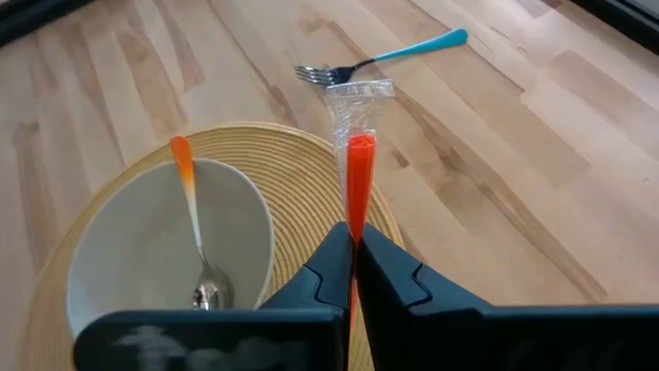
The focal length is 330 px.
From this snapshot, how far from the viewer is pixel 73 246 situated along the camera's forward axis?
1.130 feet

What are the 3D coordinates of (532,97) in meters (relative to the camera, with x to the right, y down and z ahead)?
(0.207, -0.087, 0.337)

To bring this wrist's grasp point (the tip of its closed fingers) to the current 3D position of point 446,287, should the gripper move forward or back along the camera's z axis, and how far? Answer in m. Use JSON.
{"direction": "back", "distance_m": 0.043}

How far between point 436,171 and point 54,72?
0.537m

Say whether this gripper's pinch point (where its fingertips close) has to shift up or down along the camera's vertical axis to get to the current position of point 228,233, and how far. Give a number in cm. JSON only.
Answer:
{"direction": "down", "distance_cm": 2.8}

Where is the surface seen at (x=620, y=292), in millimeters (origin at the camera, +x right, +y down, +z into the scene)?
(224, 83, 255)

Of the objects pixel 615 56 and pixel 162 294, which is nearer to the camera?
pixel 162 294

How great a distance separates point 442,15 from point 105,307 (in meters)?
0.458

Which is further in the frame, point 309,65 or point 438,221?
point 309,65

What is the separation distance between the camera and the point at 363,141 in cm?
9.2

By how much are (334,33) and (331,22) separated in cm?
2.2

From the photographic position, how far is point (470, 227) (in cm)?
29.4

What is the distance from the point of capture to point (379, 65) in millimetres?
385

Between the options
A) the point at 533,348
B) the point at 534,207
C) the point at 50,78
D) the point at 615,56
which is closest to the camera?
the point at 533,348

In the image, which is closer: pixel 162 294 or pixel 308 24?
pixel 162 294

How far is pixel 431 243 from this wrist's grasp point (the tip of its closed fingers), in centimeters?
20.3

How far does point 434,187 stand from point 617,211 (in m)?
0.150

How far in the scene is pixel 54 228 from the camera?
36.1 cm

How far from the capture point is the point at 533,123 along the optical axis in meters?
0.325

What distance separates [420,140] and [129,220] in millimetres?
282

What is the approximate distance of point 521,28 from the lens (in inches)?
14.80

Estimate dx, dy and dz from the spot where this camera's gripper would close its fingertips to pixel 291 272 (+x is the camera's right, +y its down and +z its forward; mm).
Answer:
(-43, 61, 191)

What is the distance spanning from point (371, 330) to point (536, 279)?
243 mm

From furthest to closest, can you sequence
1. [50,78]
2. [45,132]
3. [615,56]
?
[50,78] → [45,132] → [615,56]

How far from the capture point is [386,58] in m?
0.388

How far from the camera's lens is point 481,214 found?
29.6 centimetres

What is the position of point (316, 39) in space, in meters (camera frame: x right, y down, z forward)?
(-0.014, -0.179, 0.419)
